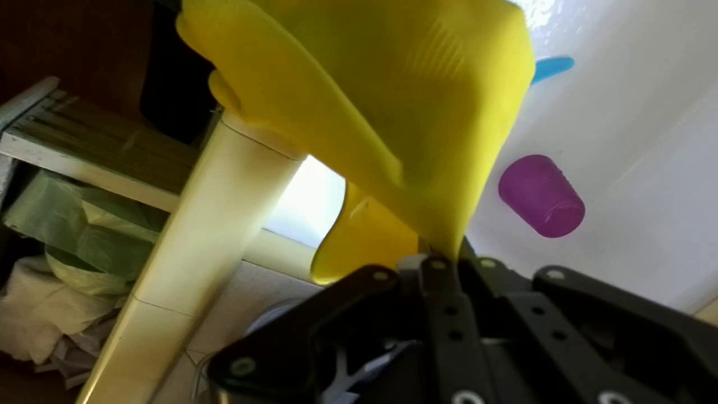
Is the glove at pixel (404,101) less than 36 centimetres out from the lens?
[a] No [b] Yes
b
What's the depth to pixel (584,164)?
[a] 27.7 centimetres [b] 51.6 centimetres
b
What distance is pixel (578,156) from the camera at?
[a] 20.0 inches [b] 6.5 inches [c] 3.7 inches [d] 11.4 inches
a
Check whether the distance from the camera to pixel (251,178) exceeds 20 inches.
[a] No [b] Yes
a
